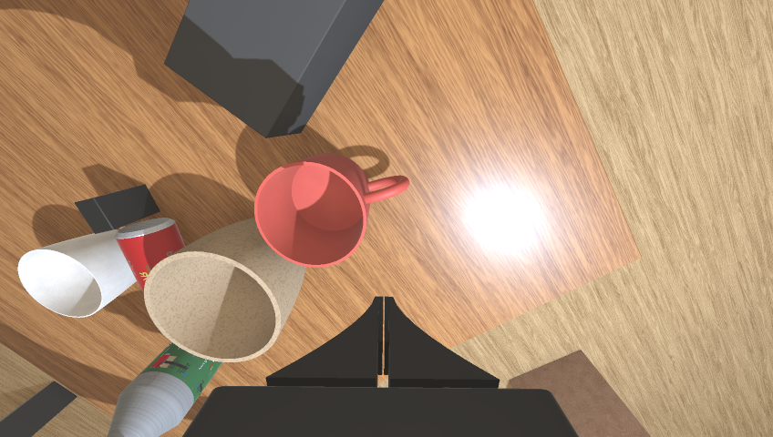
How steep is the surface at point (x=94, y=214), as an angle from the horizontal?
0°
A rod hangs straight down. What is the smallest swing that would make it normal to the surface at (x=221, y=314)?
86°
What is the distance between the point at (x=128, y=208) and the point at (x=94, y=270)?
72mm
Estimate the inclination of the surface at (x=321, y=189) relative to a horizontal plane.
0°
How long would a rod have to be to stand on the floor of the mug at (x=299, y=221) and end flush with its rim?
74mm
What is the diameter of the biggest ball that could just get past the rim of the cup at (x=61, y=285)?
82mm
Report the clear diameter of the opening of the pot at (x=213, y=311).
112mm
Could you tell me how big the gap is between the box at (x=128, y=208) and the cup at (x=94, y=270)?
30mm
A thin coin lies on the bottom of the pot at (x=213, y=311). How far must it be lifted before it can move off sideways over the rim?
103mm
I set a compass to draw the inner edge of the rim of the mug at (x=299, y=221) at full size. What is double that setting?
92mm
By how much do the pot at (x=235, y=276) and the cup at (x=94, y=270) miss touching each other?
88mm
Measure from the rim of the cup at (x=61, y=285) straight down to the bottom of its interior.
64mm
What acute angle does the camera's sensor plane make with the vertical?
69°
